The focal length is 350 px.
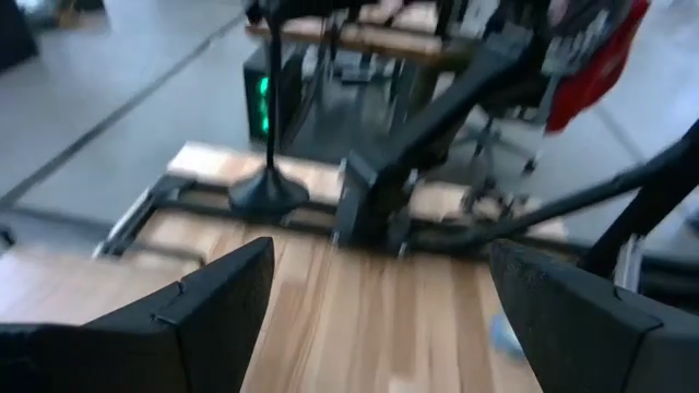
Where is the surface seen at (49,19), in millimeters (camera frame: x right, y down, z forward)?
(-2652, -1583, 3079)

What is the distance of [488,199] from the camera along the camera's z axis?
2.282 feet

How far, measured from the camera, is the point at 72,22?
3232mm

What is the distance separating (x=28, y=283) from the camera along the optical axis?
0.319m

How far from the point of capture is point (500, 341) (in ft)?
1.551

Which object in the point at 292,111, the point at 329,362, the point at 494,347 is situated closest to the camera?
the point at 329,362

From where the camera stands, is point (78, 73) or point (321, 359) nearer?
point (321, 359)

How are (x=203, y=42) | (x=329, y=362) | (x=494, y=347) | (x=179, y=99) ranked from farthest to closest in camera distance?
(x=203, y=42)
(x=179, y=99)
(x=494, y=347)
(x=329, y=362)

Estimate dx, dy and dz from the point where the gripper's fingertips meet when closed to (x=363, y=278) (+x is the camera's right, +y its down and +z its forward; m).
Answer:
(0.007, 0.102, 0.428)

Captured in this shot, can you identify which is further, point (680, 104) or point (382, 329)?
point (680, 104)

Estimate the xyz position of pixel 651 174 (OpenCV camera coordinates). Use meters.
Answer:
(0.393, -0.033, 0.458)

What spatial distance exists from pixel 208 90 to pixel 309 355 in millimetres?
2625

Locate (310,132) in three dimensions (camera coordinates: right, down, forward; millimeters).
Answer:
(-243, -396, 2104)

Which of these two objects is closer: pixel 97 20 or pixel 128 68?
pixel 128 68

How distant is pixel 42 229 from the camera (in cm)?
155.6

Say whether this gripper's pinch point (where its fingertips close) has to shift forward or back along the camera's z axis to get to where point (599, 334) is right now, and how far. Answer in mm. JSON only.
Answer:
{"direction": "back", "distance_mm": 43}

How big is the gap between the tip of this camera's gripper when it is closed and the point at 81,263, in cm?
35.8

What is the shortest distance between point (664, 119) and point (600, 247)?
117.52 inches

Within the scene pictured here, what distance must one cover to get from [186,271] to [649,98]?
3763 millimetres

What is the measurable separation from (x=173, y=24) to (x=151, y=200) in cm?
369.4

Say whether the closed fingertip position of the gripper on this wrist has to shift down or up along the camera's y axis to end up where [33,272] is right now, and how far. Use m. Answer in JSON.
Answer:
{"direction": "down", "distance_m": 0.049}

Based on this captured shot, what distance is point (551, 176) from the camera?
2.029m

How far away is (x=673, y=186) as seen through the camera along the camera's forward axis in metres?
0.456

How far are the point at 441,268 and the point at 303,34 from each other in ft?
3.245

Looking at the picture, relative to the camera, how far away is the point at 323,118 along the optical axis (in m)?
2.232

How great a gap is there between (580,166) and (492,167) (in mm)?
611

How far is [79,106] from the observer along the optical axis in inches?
90.29
